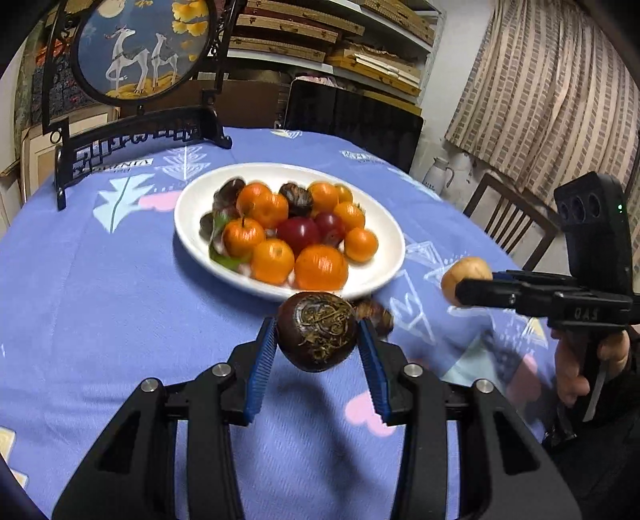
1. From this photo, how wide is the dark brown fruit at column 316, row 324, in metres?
Approximately 0.037 m.
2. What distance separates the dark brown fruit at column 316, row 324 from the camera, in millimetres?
Approximately 107 mm.
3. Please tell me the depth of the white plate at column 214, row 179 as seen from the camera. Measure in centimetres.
Approximately 28.4 cm.
